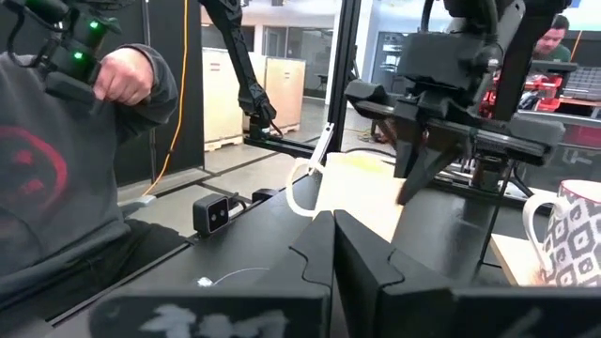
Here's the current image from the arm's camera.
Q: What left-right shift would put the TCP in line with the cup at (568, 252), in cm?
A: 24.6 to the right
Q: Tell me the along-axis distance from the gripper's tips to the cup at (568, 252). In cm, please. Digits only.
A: 14.9
